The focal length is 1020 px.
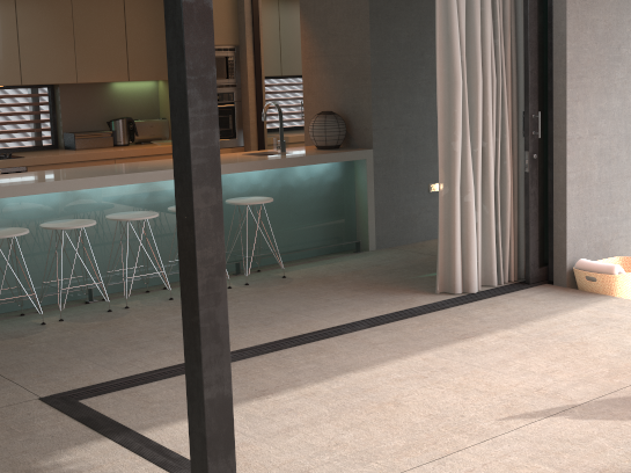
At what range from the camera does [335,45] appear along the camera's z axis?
921 centimetres

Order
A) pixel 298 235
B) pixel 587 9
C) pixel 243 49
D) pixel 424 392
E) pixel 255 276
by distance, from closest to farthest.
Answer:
1. pixel 424 392
2. pixel 587 9
3. pixel 255 276
4. pixel 298 235
5. pixel 243 49

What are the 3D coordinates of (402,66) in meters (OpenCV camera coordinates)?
(0.78, -1.51, 9.08)

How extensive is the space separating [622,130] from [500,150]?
1.01 meters

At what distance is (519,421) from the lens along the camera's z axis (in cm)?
476

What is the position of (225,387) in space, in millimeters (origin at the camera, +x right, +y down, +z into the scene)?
(-326, 549, 3768)

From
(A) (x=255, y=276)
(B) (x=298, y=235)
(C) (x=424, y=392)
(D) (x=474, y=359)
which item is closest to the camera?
(C) (x=424, y=392)

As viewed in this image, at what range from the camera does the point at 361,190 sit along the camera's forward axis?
9.05 meters

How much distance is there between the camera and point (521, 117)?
7.45 meters

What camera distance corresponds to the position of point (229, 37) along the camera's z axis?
34.0ft

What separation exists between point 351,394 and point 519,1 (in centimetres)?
350

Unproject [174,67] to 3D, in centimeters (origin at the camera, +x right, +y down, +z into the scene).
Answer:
(-49, -58, 358)

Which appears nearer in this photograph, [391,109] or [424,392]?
[424,392]

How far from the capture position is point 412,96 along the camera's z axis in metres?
9.19

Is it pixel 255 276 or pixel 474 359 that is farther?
pixel 255 276

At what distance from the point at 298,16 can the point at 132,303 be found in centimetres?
477

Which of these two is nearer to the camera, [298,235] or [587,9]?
[587,9]

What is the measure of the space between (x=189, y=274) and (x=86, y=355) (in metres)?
2.69

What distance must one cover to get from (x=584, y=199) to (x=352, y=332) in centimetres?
219

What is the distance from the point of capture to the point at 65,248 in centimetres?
754

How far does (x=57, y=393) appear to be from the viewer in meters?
5.45

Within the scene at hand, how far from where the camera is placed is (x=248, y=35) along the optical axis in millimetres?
10330

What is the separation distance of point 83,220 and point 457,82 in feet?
9.10
